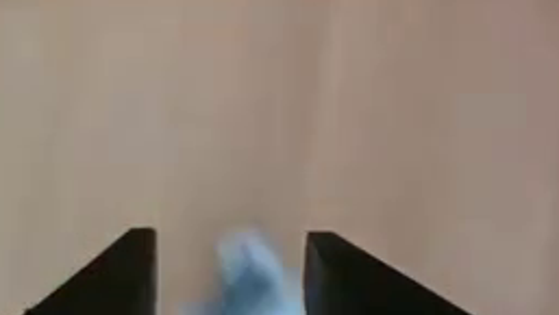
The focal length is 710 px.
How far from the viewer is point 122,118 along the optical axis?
10.43 inches

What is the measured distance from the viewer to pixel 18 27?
262 millimetres

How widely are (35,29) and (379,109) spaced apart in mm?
137

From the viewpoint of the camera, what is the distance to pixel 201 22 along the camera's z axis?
0.897ft

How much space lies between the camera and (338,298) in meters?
0.088

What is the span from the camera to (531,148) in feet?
0.948

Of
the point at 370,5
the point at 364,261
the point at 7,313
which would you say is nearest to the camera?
the point at 364,261

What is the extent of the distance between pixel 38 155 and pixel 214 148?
0.221 feet

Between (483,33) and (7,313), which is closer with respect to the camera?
(7,313)

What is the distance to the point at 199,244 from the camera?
26.5 cm

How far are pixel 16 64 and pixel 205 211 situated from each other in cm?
9.3

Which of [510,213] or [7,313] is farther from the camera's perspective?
[510,213]

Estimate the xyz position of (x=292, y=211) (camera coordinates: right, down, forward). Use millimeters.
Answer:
(4, 20, 272)

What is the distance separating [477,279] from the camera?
28.0 centimetres

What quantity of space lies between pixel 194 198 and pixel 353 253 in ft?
0.565

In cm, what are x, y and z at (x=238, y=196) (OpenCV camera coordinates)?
(-1.7, 1.5, 26.9)

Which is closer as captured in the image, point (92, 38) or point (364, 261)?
point (364, 261)

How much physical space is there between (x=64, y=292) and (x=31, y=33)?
206 mm

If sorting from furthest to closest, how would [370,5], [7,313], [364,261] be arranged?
[370,5], [7,313], [364,261]

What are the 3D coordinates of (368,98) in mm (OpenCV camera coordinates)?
(33, -23, 281)

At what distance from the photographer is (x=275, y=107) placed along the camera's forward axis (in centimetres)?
27.5

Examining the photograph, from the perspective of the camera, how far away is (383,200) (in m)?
0.278
